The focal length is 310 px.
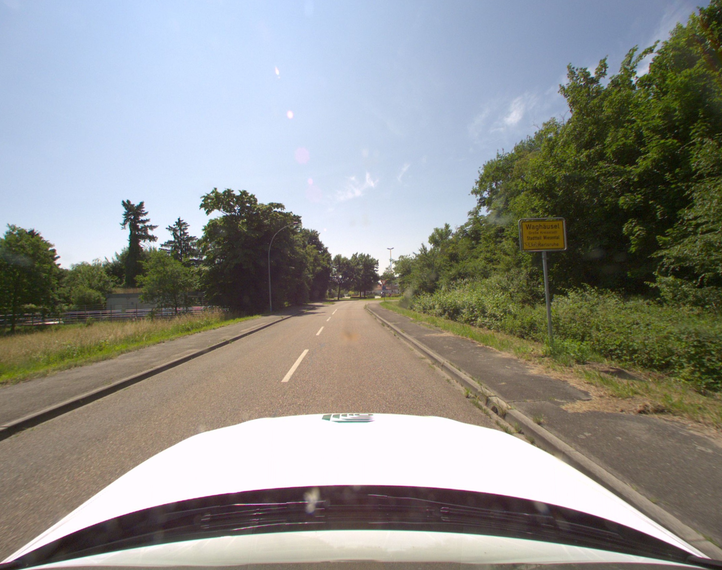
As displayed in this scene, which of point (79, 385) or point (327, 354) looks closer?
point (79, 385)

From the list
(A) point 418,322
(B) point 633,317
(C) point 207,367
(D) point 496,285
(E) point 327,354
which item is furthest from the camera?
(D) point 496,285

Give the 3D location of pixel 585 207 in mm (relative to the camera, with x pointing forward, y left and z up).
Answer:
(18540, -12486, 4272)

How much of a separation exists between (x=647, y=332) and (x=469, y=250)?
113 feet

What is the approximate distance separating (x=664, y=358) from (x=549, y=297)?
1582cm

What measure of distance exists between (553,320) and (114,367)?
1218 cm

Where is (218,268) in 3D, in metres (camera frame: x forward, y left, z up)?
(28.44, 13.28, 1.51)

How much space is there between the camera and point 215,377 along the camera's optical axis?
586 centimetres

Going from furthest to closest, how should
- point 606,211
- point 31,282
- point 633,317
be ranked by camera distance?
point 31,282 > point 606,211 > point 633,317

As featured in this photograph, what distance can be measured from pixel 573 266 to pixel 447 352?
16.9 meters

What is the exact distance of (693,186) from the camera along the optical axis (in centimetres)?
1072

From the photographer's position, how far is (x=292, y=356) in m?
7.53

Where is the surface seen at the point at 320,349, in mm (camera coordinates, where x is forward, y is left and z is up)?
(8578, 1151, -1755)

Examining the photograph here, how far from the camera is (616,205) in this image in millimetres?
15761

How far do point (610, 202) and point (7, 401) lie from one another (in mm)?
20833

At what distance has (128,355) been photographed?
7.98 m

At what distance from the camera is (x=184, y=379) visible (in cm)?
584

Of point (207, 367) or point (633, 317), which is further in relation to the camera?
point (633, 317)

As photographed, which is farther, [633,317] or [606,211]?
[606,211]

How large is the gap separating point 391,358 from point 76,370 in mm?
6881

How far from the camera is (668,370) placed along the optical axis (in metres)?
5.94

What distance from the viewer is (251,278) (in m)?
29.5

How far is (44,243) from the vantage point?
30069 millimetres
